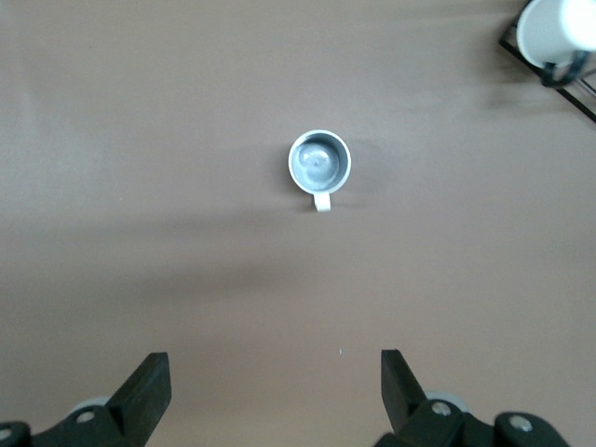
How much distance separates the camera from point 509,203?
0.58 metres

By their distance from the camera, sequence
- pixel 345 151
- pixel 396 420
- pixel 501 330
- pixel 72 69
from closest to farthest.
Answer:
pixel 396 420, pixel 345 151, pixel 72 69, pixel 501 330

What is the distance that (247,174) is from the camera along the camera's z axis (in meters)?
0.57

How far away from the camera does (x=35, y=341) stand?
2.025 feet

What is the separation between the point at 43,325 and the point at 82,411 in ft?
2.10

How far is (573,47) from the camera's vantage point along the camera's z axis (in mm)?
419

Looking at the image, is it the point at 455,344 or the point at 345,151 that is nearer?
the point at 345,151

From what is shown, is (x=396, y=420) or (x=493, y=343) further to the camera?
(x=493, y=343)

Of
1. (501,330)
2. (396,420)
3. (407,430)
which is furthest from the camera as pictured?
(501,330)

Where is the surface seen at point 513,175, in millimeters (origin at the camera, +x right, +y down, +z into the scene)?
(341, -79, 572)

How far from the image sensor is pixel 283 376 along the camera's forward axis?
0.63 m

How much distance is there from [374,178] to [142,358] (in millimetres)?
500

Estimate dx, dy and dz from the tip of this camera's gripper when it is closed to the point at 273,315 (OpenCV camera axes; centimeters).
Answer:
(-3.5, 9.3, 44.6)

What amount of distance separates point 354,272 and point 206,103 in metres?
0.36

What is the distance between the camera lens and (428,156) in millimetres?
568

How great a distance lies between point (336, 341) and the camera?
24.27 inches

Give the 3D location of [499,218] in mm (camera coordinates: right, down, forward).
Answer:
(324, -11, 583)

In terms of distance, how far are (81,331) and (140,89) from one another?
41.8 cm

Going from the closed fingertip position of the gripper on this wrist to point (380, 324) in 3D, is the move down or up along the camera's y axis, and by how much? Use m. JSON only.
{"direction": "down", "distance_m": 0.110}

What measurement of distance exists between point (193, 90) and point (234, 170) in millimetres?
136

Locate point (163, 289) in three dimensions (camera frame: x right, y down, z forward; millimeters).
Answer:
(-230, 108, 602)

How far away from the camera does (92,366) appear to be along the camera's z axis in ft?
2.05

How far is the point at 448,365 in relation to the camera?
2.044 feet

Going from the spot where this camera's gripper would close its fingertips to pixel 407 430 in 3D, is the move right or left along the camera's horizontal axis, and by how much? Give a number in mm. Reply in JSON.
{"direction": "right", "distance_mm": 39}

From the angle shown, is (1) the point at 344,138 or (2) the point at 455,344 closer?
(1) the point at 344,138

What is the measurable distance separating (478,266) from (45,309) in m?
0.73

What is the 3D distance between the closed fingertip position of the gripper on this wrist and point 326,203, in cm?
39.3
